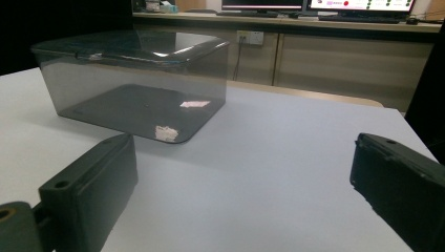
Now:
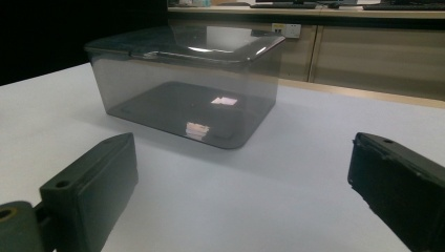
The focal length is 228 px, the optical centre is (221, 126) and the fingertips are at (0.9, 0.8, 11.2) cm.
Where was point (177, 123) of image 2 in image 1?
[127, 121]
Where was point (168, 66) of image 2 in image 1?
[118, 69]
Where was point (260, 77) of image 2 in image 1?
[205, 77]
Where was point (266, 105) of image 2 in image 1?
[214, 104]
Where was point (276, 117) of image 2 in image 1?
[225, 114]
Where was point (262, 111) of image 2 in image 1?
[211, 110]
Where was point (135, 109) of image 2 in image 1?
[88, 110]
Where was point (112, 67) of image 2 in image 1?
[62, 70]
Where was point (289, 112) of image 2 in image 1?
[238, 111]
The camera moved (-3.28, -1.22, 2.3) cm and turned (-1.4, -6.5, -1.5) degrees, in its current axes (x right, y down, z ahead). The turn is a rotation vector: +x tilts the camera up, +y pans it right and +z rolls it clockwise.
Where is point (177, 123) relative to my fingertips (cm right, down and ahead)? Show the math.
Match in image 1: (127, 121)
Lens distortion: small
With the camera's turn undone = (127, 121) rotated by (1.4, 6.5, 1.5) degrees = (156, 114)
Parallax in x = 156 - 177 = -21 px
Pixels from centre = 156 - 221 = -65 px
Depth = (focal length * move right - pixels from centre * move ahead) / parallax = (228 * (-3.28) - (-65) * 2.3) / (-21) = (-747.84 - (-149.5)) / (-21) = -598.34 / (-21) = 28.5 cm
Right of the camera = (x - centre x) * depth / focal length = (177 - 221) * 28.5 / 228 = -5.5 cm
Down from the camera = (y - centre y) * depth / focal length = (123 - 126) * 28.5 / 228 = -0.4 cm
From the fingertips = (right, down, depth) - fingertips = (-5.5, -0.4, 28.5) - (0.9, 0.8, 11.2) = (-6.4, -1.2, 17.3) cm
Is that point where the fingertips would close? no
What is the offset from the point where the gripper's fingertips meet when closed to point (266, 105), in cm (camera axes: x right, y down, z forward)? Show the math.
Match in image 1: (214, 104)
Lens distortion: small
With the camera's turn undone = (214, 104) rotated by (1.4, 6.5, 1.5) degrees = (241, 98)
Parallax in x = 241 - 266 = -25 px
Pixels from centre = 241 - 221 = 20 px
Depth = (focal length * move right - pixels from centre * move ahead) / parallax = (228 * (-3.28) - 20 * 2.3) / (-25) = (-747.84 - 46) / (-25) = -793.84 / (-25) = 31.8 cm
Right of the camera = (x - centre x) * depth / focal length = (266 - 221) * 31.8 / 228 = 6.3 cm
Down from the camera = (y - centre y) * depth / focal length = (105 - 126) * 31.8 / 228 = -2.9 cm
From the fingertips = (right, down, depth) - fingertips = (6.3, -2.9, 31.8) - (0.9, 0.8, 11.2) = (5.4, -3.7, 20.6) cm
Is that point where the fingertips would close? no
